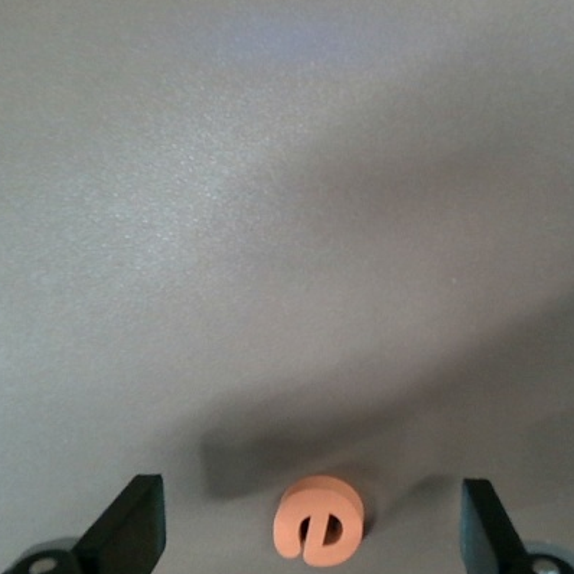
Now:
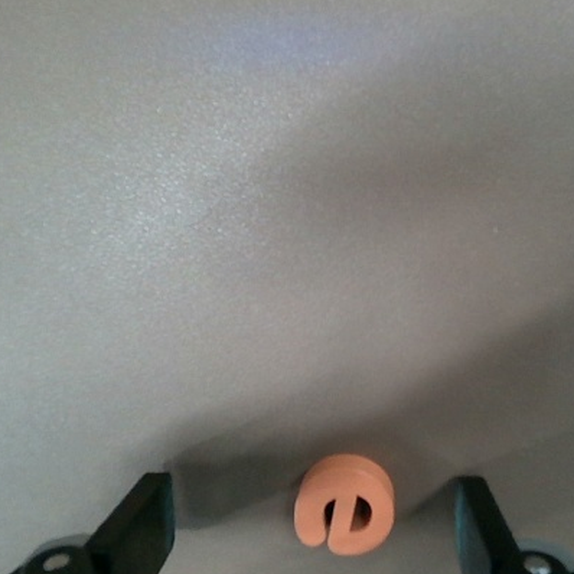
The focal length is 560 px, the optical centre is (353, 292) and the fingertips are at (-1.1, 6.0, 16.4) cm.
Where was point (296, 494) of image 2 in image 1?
[276, 509]
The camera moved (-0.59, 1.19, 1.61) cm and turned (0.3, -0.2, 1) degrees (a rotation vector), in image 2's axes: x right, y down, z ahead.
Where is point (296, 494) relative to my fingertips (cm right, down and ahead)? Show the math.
Match in image 1: (276, 509)
Lens distortion: small
With the camera's turn undone = (276, 509) rotated by (-0.3, 0.2, -1) degrees = (282, 514)
Parallax in y = 514 − 494 = 20 px
Pixels from centre = 514 − 292 = 222 px
Depth = (focal length × move down − pixels from centre × move ahead) / parallax = (560 × 1.19 − 222 × 1.61) / 20 = (666.4 − 357.42) / 20 = 308.98 / 20 = 15.4 cm
Right of the camera = (x − centre x) × depth / focal length = (296 − 353) × 15.4 / 560 = -1.6 cm
Down from the camera = (y − centre y) × depth / focal length = (494 − 292) × 15.4 / 560 = 5.6 cm
From the fingertips = (right, down, depth) − fingertips = (-1.6, 5.6, 15.4) − (-1.1, 6.0, 16.4) = (-0.5, -0.4, -1.0) cm
Would closing now pinch that exact spot? yes
